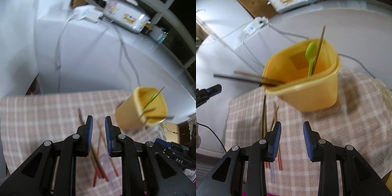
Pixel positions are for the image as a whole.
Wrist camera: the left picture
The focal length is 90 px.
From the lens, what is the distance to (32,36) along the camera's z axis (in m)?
0.233

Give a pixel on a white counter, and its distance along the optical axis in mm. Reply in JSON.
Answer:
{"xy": [90, 60], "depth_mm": 344}

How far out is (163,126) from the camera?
0.392 meters

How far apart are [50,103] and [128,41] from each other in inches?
13.14

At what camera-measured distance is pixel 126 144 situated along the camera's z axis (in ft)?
0.220

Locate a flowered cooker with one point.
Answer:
(126,15)

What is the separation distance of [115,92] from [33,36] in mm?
420

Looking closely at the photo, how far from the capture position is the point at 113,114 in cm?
33.1

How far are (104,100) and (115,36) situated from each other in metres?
0.232

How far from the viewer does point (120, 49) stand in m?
0.284

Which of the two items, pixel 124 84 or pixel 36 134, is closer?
pixel 36 134

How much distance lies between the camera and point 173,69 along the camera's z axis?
15.61 inches

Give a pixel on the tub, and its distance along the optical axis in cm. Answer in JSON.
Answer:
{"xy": [129, 119], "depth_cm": 25.3}

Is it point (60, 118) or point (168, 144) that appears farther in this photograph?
point (60, 118)

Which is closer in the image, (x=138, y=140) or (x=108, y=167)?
(x=108, y=167)

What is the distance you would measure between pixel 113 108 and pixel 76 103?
0.139 m

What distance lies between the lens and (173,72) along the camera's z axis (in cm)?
36.2

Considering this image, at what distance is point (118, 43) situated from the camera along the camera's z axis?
0.868ft

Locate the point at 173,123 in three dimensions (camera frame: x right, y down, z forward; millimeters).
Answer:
(936, 329, 832)

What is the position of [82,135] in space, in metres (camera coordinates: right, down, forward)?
(-0.015, 0.034, 0.080)
